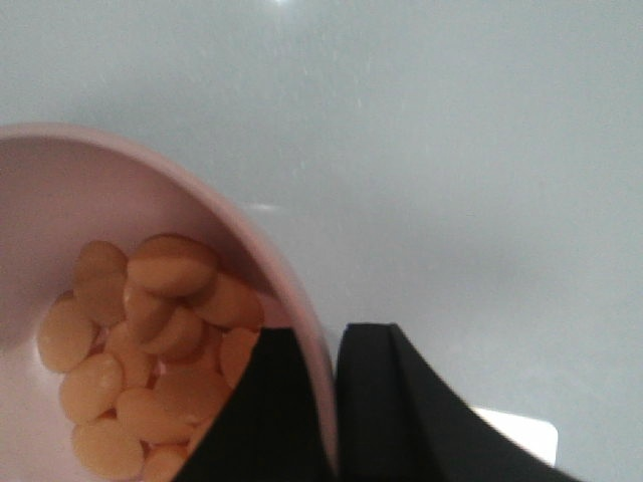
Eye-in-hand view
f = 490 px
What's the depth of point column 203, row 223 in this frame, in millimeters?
Roughly 141 millimeters from the viewpoint.
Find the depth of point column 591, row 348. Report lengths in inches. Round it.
Roughly 7 inches from the viewpoint.
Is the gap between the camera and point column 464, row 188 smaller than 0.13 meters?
no
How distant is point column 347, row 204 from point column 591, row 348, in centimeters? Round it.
That's roughly 10 centimeters.
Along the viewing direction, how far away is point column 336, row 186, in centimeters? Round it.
Roughly 20 centimeters.
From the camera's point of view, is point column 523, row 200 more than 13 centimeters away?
yes
